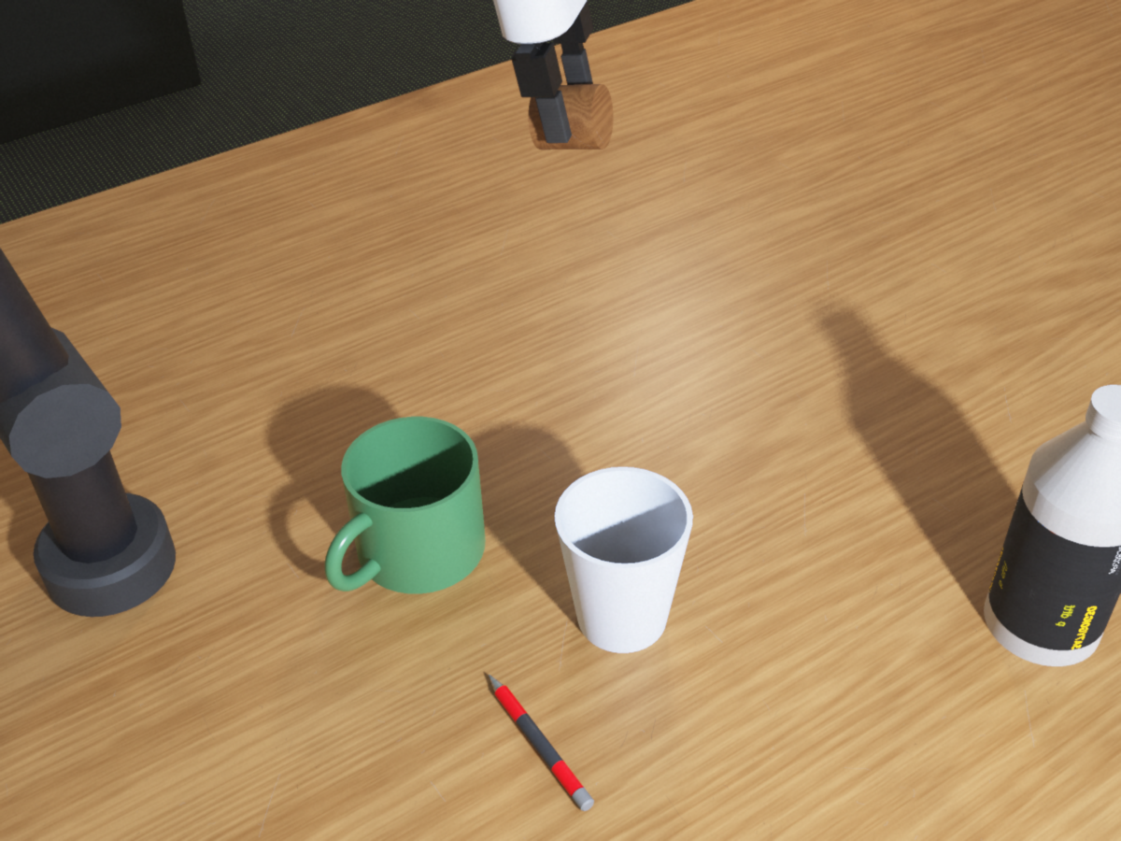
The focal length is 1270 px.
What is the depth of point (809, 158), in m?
1.171
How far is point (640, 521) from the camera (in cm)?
76.9
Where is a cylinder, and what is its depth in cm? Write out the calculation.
Position in the image: (581, 116)
Edge pixels: (571, 85), (571, 149)
Span in pixels = 149 - 85 = 64 px
Actual span: about 4.1 cm
Distance = focal length * actual span / span in pixels = 1270 * 4.1 / 64 = 81.4 cm
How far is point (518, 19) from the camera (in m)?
0.768
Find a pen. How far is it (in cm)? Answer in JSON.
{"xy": [543, 746], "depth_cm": 70.9}
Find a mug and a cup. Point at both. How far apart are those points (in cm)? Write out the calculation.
Mug: pixel (410, 480), depth: about 84.7 cm
Cup: pixel (623, 534), depth: about 77.7 cm
Difference in the image plane: about 14.1 cm
Depth difference = 84.7 - 77.7 = 7.0 cm
Total distance = sqrt(difference in the image plane^2 + depth difference^2) = sqrt(14.1^2 + 7.0^2) = 15.7 cm
